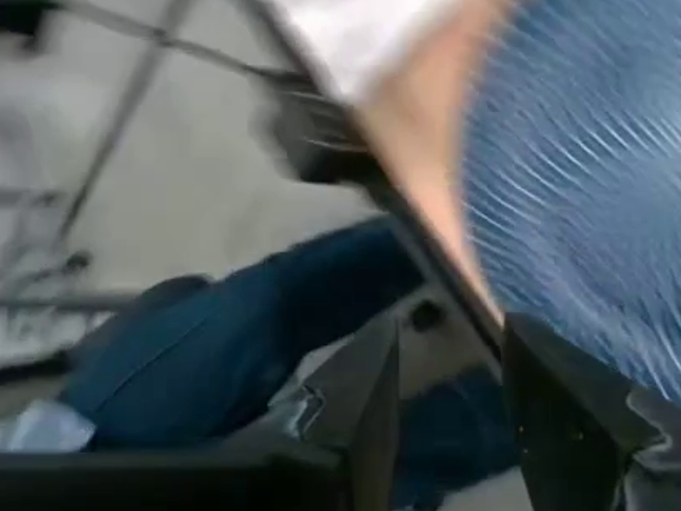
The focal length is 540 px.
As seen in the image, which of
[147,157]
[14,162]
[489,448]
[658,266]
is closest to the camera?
[658,266]

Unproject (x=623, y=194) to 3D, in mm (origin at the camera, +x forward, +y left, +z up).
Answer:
(207, -115, 25)

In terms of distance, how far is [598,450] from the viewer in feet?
0.21

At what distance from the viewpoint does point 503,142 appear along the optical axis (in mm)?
235

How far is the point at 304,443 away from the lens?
2.30 inches

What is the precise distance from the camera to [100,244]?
2.13 metres

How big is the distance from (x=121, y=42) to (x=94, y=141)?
1.284 feet

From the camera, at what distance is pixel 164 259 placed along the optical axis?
1837mm

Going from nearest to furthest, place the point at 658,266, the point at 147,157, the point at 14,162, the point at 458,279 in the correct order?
the point at 658,266 < the point at 458,279 < the point at 147,157 < the point at 14,162

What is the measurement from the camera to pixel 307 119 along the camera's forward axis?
0.943 ft

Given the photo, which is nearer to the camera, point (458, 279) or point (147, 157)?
point (458, 279)

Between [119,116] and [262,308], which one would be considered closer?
[262,308]

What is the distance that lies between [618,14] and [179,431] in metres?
0.73

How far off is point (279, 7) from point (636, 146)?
25.5cm

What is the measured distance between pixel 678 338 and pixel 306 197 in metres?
1.20

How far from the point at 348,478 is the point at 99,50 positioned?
2.35 meters

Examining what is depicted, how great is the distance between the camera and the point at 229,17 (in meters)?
1.52

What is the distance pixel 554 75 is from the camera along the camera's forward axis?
222 mm

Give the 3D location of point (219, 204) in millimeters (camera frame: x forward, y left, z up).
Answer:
(1610, 341, 148)

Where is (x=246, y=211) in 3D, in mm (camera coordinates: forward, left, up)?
(1526, 252, 123)

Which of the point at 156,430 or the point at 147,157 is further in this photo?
the point at 147,157

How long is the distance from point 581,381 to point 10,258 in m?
2.61

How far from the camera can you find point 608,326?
211 millimetres
